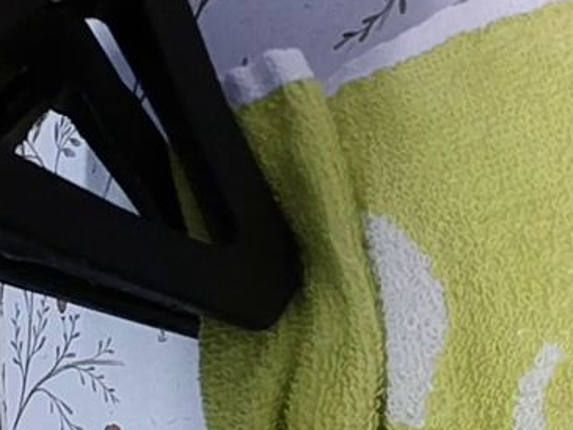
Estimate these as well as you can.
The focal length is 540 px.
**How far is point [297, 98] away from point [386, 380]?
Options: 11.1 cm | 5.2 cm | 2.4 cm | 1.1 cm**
5.2 cm

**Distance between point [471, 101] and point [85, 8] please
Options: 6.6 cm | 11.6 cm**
6.6 cm

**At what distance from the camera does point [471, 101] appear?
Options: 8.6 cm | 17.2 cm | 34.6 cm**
8.6 cm

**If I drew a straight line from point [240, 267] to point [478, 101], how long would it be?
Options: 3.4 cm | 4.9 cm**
4.9 cm

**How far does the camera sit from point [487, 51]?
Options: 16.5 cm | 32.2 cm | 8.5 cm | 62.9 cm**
8.5 cm

